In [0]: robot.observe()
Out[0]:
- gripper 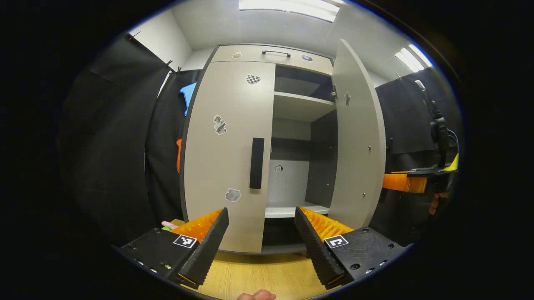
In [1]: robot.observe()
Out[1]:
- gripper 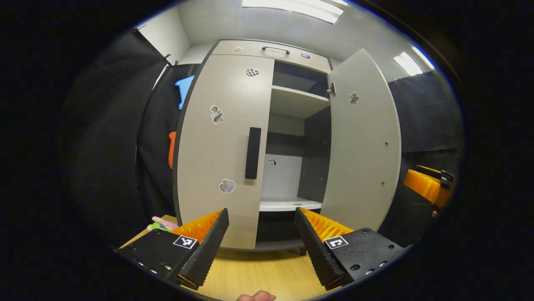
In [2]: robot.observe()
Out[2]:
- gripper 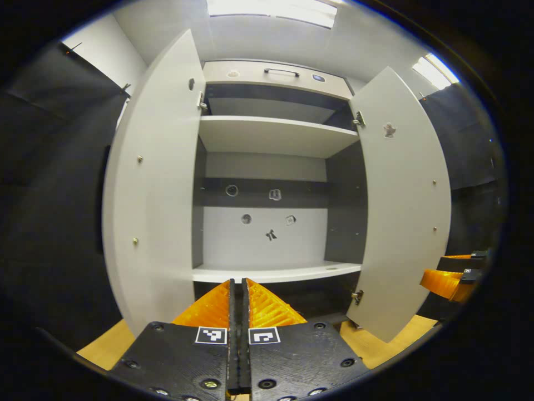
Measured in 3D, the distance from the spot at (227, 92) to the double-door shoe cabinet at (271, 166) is 357 millimeters.
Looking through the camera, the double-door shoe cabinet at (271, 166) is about 679 millimeters away.
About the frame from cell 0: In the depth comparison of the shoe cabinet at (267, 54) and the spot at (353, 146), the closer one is the spot at (353, 146).
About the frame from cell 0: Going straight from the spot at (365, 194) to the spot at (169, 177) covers 952 millimeters.
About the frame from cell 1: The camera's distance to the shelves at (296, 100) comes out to 464 millimeters.
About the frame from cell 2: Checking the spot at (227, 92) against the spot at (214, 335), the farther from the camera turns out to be the spot at (227, 92).
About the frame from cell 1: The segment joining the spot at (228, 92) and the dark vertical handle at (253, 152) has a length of 213 millimeters.
